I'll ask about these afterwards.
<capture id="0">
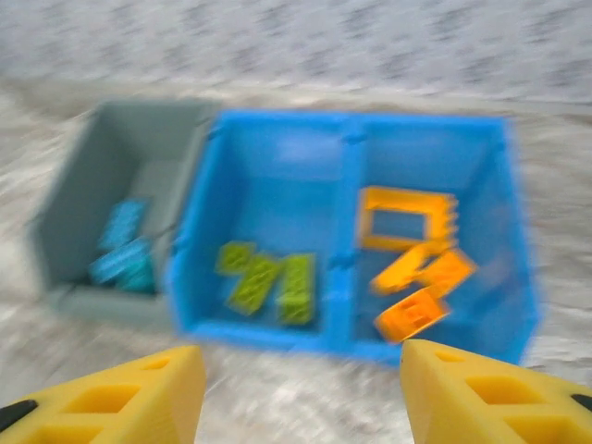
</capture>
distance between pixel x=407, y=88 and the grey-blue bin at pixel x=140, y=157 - 410 millimeters
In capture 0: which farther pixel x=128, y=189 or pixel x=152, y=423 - pixel x=128, y=189
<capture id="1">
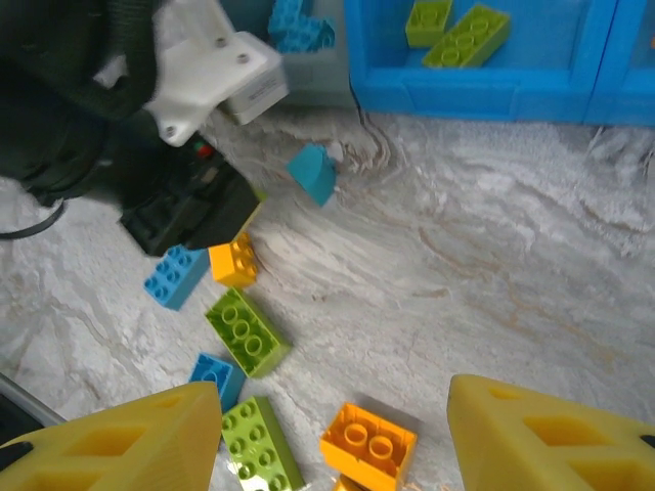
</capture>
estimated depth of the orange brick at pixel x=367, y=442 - 232 millimeters
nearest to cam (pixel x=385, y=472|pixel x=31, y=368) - pixel x=385, y=472
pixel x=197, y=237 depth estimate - 240 millimeters
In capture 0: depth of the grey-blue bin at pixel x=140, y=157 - 507 millimeters
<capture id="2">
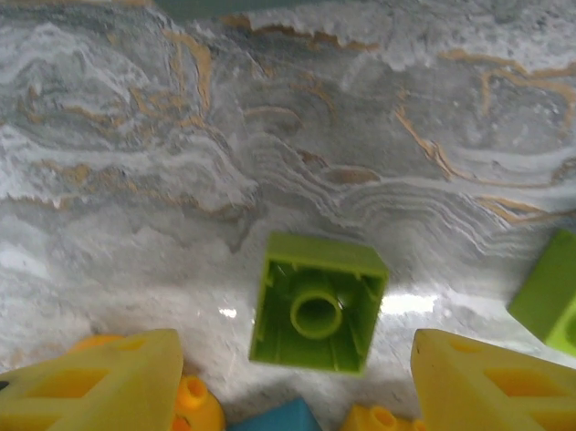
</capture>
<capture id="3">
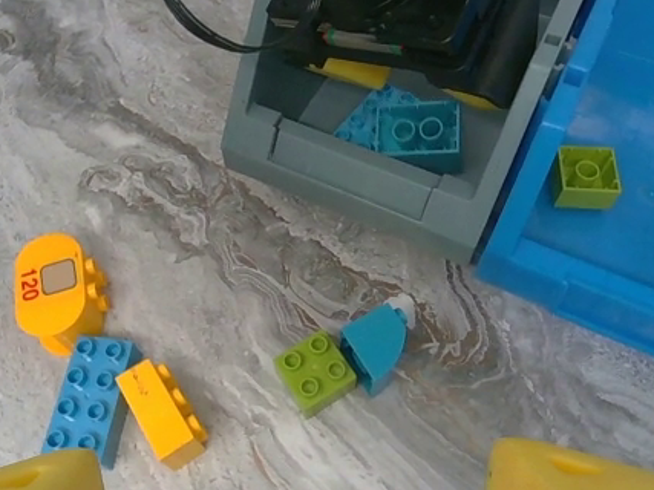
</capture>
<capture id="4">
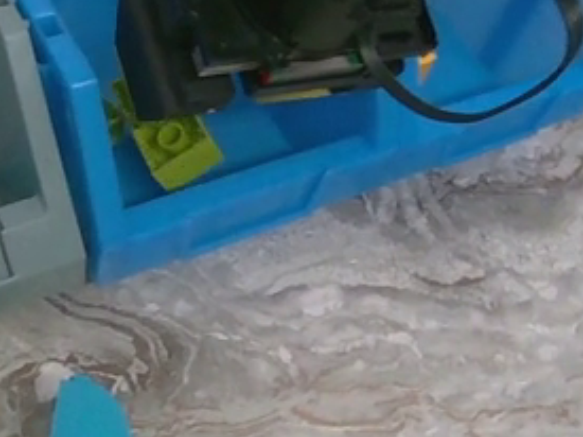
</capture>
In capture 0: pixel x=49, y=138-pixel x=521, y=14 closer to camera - pixel x=521, y=14
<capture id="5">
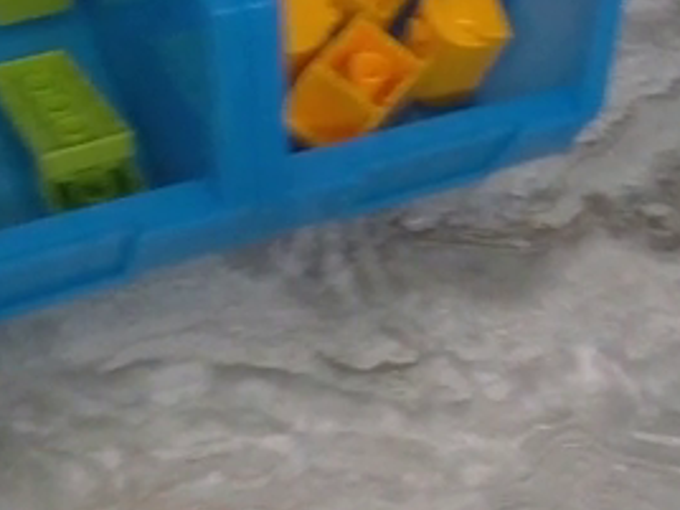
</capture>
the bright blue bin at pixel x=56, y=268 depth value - 323 millimeters
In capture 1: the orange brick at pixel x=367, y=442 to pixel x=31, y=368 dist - 338 millimeters
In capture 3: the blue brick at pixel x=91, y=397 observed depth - 297 millimeters
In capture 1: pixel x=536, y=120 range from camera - 260 millimeters
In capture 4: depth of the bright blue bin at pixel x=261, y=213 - 384 millimeters
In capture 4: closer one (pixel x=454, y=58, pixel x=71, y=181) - pixel x=71, y=181
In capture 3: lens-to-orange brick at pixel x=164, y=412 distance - 280 millimeters
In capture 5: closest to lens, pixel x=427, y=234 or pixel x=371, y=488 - pixel x=371, y=488
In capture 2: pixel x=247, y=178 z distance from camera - 106 millimeters
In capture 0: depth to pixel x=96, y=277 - 421 millimeters
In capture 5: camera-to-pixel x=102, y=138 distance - 356 millimeters
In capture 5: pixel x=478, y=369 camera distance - 398 millimeters
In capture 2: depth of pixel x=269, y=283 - 90 millimeters
